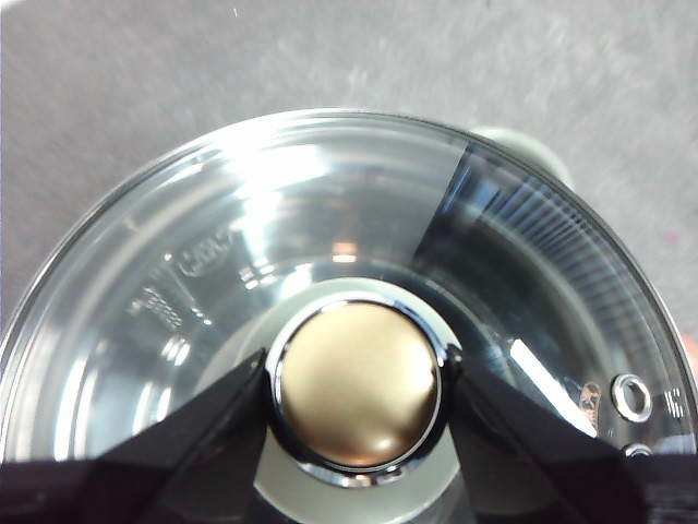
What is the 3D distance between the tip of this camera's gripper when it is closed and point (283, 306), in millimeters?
38

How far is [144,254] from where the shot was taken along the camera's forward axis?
7.68 inches

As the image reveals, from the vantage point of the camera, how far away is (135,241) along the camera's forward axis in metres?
0.19

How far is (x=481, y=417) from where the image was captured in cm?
9.6

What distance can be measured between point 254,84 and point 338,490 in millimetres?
350

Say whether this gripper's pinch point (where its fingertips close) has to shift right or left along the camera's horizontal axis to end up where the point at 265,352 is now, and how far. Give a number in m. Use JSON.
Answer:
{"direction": "left", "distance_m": 0.023}

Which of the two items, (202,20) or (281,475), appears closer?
(281,475)

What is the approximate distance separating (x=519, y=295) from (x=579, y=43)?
328mm

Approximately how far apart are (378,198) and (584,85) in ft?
0.97

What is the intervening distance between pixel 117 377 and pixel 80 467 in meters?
0.15

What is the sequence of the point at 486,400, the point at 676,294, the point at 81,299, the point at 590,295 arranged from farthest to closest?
the point at 676,294 → the point at 590,295 → the point at 81,299 → the point at 486,400

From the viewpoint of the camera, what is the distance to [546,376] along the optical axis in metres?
0.21

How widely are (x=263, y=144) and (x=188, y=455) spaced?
0.15 meters

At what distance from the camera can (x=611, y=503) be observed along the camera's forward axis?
5.7cm

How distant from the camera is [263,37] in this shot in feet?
1.38

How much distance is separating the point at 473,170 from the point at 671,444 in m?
0.13

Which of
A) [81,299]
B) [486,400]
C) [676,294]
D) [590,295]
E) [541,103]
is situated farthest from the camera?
[541,103]

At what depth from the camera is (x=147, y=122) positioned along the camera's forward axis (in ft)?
1.25

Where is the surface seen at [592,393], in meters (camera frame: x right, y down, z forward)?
(0.093, 0.052, 0.197)

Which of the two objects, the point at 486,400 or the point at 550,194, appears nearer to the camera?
the point at 486,400

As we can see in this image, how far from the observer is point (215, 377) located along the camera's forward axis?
0.717 ft

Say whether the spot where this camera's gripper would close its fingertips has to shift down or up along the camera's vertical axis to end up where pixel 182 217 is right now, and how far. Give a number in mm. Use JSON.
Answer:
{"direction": "up", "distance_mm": 45}

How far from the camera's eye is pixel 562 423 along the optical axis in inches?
3.53

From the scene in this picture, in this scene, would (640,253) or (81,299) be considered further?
(640,253)

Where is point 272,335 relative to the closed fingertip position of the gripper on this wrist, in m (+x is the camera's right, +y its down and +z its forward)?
(-0.024, -0.006, 0.006)

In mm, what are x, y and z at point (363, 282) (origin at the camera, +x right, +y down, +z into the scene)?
(2, 5, 133)

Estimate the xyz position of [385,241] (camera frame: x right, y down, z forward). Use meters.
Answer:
(0.013, -0.010, 0.230)
